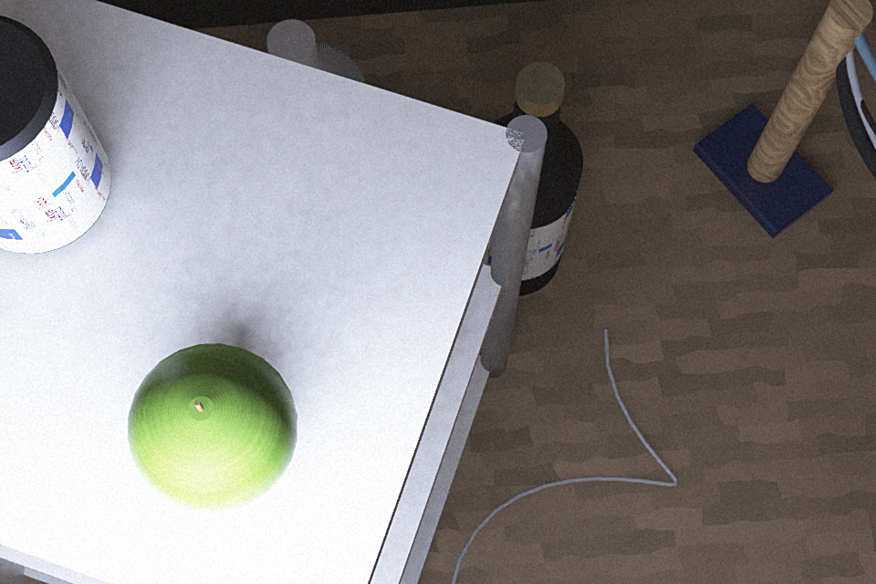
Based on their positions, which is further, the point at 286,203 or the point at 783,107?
the point at 783,107

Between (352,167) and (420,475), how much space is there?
0.786 feet

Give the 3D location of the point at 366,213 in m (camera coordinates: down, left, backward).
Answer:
(-0.039, 0.036, -0.682)

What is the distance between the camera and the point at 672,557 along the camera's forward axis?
105.5 centimetres

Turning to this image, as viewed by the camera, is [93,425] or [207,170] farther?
[207,170]

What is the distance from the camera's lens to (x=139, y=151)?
0.693 metres

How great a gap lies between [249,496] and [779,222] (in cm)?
66.1

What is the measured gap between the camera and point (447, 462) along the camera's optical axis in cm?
106.2

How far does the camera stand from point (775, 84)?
118.6 cm

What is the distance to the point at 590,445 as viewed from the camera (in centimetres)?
108.3

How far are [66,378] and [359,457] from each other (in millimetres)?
146

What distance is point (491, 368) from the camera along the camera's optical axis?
3.524ft

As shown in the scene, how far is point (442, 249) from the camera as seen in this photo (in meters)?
0.676

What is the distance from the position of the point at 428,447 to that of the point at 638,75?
1.556 feet

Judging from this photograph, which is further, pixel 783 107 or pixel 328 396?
pixel 783 107

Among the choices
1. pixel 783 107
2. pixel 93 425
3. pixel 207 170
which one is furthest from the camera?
pixel 783 107

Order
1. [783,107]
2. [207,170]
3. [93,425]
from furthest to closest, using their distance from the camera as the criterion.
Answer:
1. [783,107]
2. [207,170]
3. [93,425]

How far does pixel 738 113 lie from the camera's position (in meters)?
1.162

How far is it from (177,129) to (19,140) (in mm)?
130

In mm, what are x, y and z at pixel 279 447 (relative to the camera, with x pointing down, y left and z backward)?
(67, 68, -592)

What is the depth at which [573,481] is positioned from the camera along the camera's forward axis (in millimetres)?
1070

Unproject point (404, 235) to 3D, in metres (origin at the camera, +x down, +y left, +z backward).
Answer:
(-0.028, 0.016, -0.678)

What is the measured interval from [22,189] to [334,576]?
222 mm
